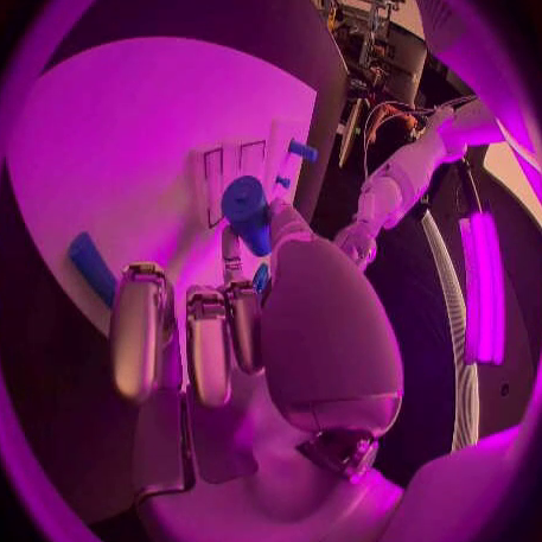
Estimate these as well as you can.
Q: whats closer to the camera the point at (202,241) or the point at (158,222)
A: the point at (158,222)
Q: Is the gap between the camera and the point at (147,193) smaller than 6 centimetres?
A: no
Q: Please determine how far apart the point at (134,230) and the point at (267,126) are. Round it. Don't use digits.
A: sixteen centimetres
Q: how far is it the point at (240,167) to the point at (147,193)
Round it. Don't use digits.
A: eight centimetres
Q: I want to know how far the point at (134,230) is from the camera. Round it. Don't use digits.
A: eight centimetres
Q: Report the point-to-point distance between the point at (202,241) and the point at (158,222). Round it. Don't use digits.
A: five centimetres
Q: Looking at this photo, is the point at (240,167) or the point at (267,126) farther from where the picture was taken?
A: the point at (267,126)
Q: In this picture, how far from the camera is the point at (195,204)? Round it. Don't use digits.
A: twelve centimetres
